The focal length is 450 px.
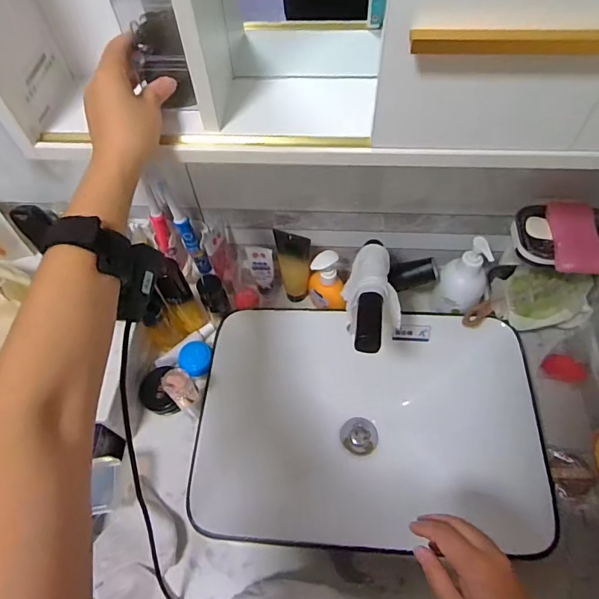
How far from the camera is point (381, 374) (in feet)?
2.399

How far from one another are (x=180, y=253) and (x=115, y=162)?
0.377 meters

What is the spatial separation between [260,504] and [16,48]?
0.585 meters

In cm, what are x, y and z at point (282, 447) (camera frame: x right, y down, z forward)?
(-2.5, 22.3, 67.6)

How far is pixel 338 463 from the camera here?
2.289ft

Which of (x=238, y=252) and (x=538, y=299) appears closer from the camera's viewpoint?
(x=538, y=299)

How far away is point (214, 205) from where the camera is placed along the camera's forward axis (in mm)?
667

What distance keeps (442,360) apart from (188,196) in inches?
18.02

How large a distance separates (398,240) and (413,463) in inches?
13.91

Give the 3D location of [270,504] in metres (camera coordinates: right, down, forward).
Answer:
(-0.041, 0.285, 0.621)

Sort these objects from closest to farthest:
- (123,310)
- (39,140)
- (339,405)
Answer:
(123,310)
(39,140)
(339,405)

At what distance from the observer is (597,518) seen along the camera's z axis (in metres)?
0.556

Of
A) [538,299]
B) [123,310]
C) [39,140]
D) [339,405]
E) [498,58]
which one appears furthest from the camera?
[339,405]

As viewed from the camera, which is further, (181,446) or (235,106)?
(181,446)

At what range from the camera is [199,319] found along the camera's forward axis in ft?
2.460

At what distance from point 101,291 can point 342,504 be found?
19.24 inches

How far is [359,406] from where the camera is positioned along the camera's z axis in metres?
0.729

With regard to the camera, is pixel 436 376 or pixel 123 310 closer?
pixel 123 310

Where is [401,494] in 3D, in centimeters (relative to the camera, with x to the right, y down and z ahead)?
(15.4, 29.2, 67.1)

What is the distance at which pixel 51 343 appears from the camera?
0.976 feet

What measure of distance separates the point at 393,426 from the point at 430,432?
0.058 metres

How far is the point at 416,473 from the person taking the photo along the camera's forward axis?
2.215 feet

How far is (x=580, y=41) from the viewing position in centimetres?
31.1
